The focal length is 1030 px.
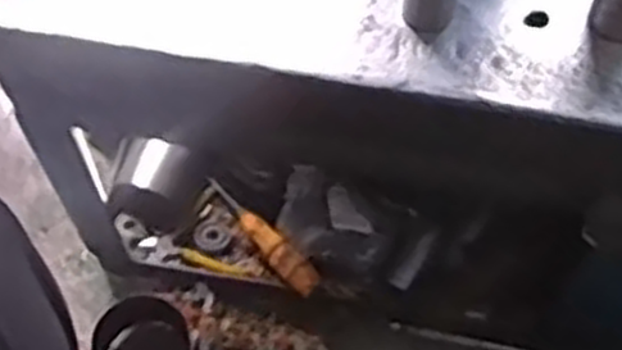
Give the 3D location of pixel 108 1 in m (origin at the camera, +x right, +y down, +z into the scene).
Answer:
(-0.125, -0.107, 0.635)

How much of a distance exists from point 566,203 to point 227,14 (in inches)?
10.42

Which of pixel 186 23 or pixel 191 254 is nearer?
pixel 186 23

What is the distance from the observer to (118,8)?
0.633 meters

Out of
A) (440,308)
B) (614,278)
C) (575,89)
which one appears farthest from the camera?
(440,308)

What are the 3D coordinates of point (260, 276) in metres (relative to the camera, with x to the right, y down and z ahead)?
(-0.049, 0.099, 1.005)

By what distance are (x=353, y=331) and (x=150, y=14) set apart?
0.460 m

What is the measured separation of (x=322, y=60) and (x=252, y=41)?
0.045 m

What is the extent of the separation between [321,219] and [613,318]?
26.8 cm

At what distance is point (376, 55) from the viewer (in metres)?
0.616

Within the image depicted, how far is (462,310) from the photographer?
3.203ft

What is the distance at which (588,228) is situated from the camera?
69.5 centimetres

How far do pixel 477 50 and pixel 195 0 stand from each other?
6.89 inches

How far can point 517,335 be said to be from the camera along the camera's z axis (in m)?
0.975

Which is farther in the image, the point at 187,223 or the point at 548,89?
the point at 187,223

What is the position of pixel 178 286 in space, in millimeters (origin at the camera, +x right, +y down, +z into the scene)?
(-130, 110, 1012)

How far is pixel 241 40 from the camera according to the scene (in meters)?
0.625

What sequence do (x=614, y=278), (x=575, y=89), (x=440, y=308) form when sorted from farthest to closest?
1. (x=440, y=308)
2. (x=614, y=278)
3. (x=575, y=89)

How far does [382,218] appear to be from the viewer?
982mm

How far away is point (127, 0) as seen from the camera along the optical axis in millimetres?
636

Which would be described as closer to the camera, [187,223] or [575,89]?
[575,89]

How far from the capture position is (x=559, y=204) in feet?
2.328

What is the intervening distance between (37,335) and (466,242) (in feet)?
1.573
